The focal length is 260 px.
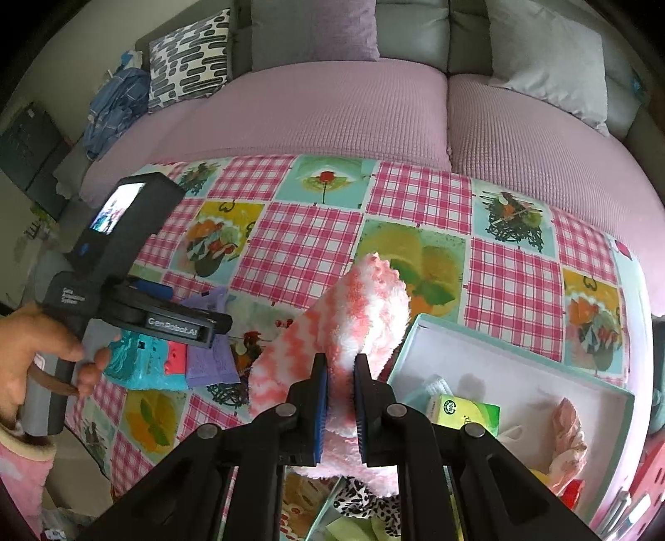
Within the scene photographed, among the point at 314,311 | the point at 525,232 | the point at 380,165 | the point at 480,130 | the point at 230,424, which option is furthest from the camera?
the point at 480,130

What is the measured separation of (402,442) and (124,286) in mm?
163

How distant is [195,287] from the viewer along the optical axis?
0.906ft

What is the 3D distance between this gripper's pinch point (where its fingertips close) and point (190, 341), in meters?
0.100

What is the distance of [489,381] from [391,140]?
0.352 m

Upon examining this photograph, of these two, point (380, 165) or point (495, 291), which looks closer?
point (495, 291)

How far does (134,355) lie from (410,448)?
0.217 m

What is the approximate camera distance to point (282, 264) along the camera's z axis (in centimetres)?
26.5

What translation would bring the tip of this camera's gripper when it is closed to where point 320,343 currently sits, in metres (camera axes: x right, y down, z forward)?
(-0.010, -0.011, 0.001)

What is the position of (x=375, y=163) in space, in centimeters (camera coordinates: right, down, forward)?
(5.1, -17.0, 30.0)

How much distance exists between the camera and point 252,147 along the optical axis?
38.7 cm

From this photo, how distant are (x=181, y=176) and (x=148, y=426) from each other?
41.4 cm

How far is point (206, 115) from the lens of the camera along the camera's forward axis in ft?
1.606

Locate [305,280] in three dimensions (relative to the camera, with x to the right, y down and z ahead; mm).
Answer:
(-32, -13, 254)

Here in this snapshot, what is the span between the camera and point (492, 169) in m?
0.302

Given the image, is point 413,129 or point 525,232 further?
point 413,129

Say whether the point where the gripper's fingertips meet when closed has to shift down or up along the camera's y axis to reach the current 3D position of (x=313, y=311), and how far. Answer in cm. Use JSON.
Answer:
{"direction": "up", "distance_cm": 2.6}

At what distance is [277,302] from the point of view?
251mm

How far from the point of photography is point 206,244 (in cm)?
29.5

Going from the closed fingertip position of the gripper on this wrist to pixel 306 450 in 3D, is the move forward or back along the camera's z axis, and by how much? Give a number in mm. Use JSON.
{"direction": "back", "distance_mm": 65}

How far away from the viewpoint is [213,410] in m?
0.219

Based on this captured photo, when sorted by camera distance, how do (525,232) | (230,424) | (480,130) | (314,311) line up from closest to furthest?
(314,311), (230,424), (525,232), (480,130)

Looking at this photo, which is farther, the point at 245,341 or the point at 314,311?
the point at 245,341

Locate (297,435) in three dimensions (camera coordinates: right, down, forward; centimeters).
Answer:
(-1.2, 4.4, 6.9)

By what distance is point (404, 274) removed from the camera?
240 mm

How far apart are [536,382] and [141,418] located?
44.0 centimetres

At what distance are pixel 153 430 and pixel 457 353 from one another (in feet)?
1.130
